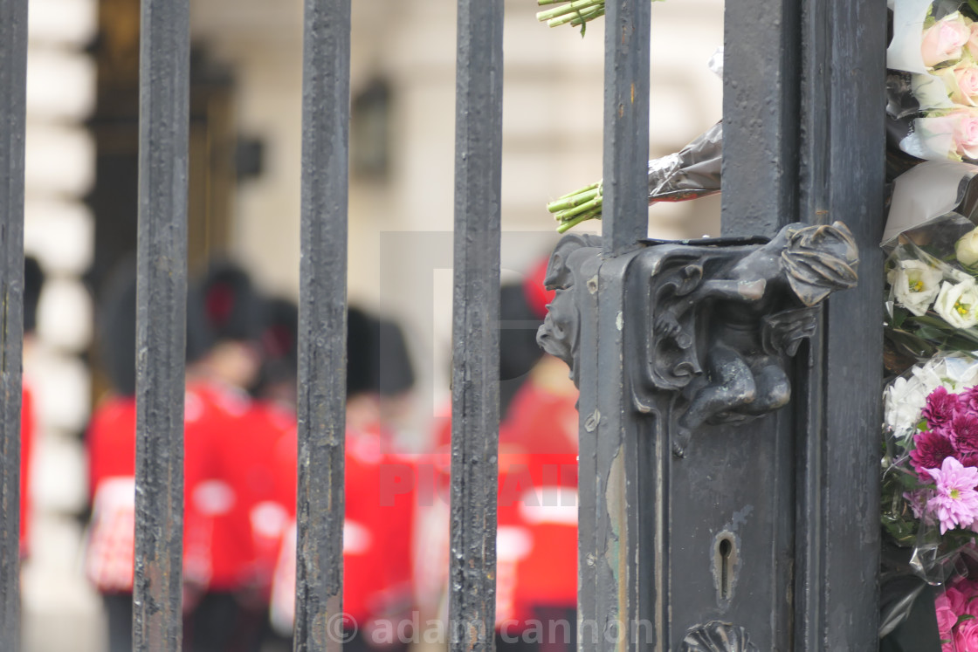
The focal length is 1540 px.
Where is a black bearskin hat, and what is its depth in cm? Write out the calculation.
Pixel: (120, 327)
Edges: (119, 393), (123, 260)
Size in the image = √((123 - 119)² + (393 - 260)²) = 133 px
Physical size ≈ 42.6 cm
Depth = focal length · physical size / size in the image = 1540 · 42.6 / 133 = 493.3 cm
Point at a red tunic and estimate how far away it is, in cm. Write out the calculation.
Pixel: (528, 504)
Edges: (519, 630), (534, 376)
Size in the image = √((534 - 519)² + (630 - 376)²) = 254 px
Physical size ≈ 68.5 cm
Depth = focal length · physical size / size in the image = 1540 · 68.5 / 254 = 415.3 cm
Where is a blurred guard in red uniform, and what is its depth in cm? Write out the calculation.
Pixel: (29, 397)
Edges: (23, 555), (31, 259)
Size in the image = √((31 - 23)² + (555 - 259)²) = 296 px
Physical size ≈ 89.7 cm
Depth = focal length · physical size / size in the image = 1540 · 89.7 / 296 = 466.7 cm
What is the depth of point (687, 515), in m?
1.894
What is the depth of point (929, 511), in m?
1.980
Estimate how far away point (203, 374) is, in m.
4.594
